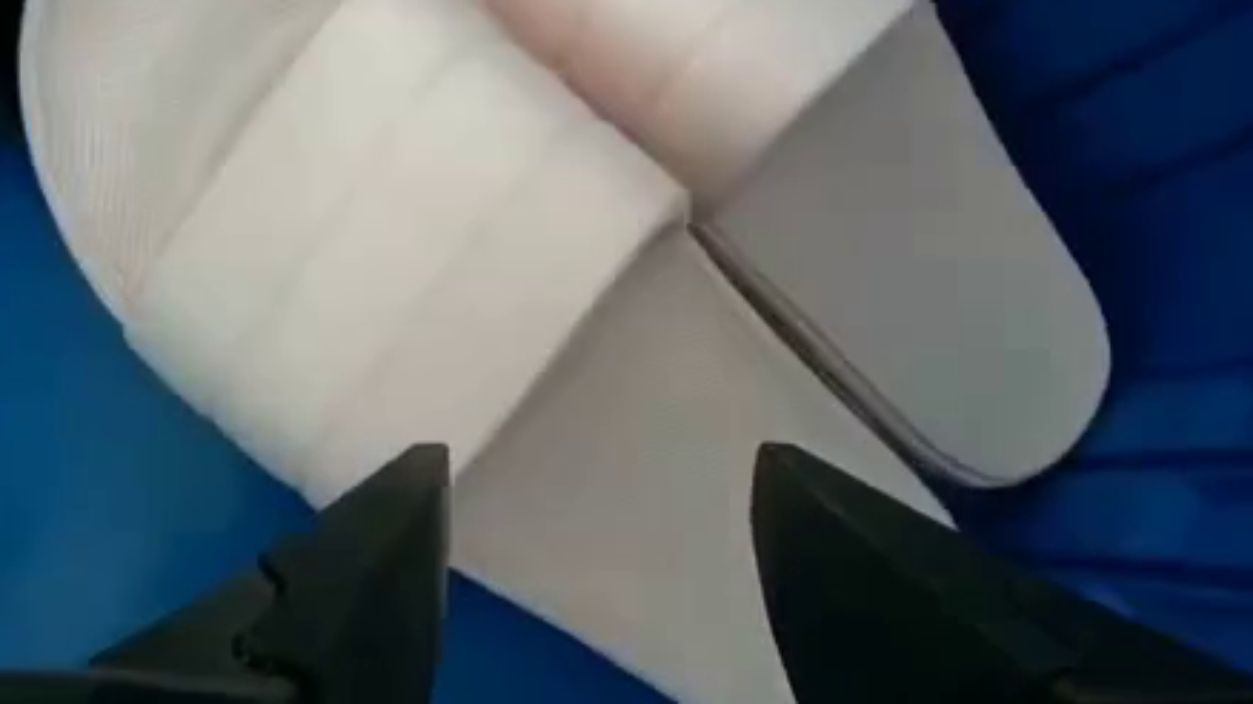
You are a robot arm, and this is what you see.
Question: Give your best guess for how wide the wide strap located at (427, 213) is.
Answer: About 3.8 inches, judging by the image.

Question: How far does the camera sit from the wide strap located at (427, 213)?
Answer: About 6.6 inches.

